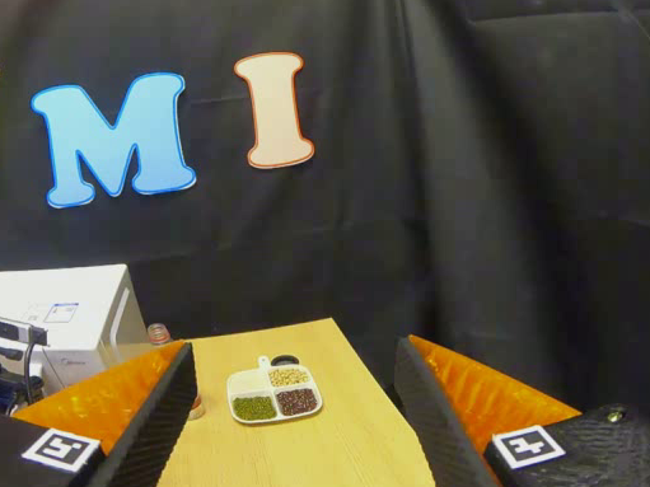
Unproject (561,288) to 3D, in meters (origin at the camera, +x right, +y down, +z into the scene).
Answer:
(0.430, 0.109, 0.653)

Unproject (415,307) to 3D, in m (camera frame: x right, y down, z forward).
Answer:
(0.218, 0.179, 0.963)

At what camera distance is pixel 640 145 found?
455mm

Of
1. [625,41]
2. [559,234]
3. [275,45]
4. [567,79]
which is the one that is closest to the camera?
[625,41]

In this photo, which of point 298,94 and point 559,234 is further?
point 298,94

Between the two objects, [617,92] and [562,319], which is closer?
[617,92]

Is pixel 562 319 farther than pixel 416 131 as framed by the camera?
No

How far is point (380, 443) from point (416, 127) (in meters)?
0.72

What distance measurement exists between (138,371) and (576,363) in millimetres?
768

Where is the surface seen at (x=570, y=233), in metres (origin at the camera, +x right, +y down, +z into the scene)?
(0.422, -0.002, 0.612)

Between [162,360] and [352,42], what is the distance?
0.93 metres

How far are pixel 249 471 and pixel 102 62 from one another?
0.88m

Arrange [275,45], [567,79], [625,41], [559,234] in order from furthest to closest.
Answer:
[275,45] → [559,234] → [567,79] → [625,41]

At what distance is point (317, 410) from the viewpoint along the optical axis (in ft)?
1.98

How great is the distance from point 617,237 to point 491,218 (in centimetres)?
25.6

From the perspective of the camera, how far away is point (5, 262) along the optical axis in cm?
66.9

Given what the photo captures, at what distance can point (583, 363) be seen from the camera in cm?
61.8

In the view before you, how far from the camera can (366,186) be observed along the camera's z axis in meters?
0.90

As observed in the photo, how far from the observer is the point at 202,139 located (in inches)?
30.46

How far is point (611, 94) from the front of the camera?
0.47 metres

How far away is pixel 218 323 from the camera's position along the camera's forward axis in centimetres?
84.8

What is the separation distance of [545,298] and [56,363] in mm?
787

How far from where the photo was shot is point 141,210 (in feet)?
2.47
